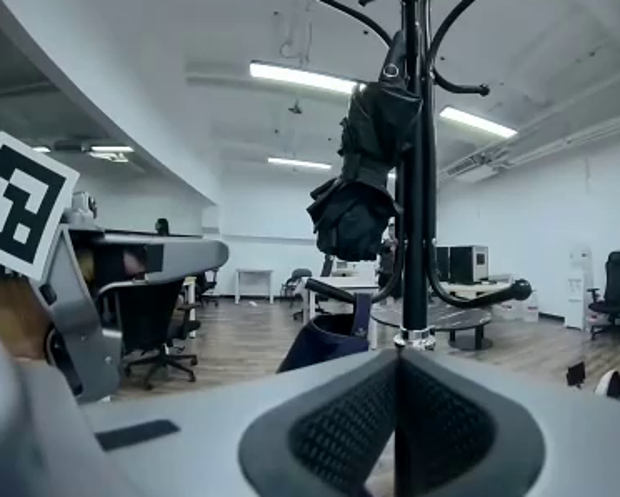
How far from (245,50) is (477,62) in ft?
10.583

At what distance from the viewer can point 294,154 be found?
226.05 inches

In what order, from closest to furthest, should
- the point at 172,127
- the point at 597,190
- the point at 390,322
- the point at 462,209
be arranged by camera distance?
the point at 390,322 < the point at 597,190 < the point at 172,127 < the point at 462,209

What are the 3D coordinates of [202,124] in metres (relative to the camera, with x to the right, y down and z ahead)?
(-2.273, -2.375, 4.844)

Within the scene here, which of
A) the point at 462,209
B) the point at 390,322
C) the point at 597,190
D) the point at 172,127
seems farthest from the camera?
the point at 462,209

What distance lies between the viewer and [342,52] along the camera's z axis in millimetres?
2842

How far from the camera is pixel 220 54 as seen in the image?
3.113 metres

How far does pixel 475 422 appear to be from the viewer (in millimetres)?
58

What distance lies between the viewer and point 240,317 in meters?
4.637

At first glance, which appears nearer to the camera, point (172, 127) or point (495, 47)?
point (495, 47)

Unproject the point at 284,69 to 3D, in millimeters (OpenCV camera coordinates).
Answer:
(-376, -1802, 2306)

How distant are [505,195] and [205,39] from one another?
18.391 feet

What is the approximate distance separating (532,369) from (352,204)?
270.1 centimetres

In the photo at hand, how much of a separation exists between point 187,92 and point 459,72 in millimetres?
4397

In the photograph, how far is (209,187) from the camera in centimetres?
568.2

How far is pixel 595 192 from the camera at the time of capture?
199.1 centimetres

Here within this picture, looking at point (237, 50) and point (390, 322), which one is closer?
point (390, 322)

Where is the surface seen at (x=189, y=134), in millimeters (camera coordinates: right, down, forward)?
(-2395, -2056, 4612)

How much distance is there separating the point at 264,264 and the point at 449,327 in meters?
5.417

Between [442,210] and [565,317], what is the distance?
371.7 cm

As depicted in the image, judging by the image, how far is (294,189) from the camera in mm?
6295

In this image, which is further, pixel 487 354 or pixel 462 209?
pixel 462 209

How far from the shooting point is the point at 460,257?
267.8cm
